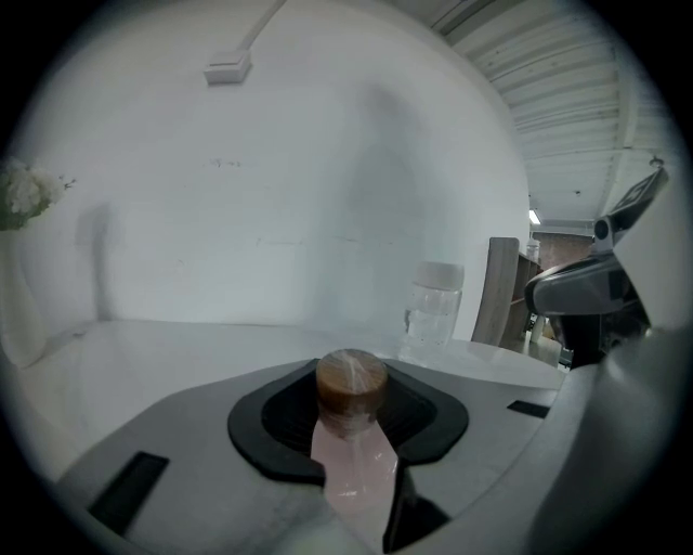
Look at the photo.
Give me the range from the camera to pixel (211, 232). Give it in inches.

10.0

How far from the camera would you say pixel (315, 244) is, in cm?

33.1

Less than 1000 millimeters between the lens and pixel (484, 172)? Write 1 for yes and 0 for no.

1

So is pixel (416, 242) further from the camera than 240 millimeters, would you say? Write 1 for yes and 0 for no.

1

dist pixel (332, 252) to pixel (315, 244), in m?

0.040

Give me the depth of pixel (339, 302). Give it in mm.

369

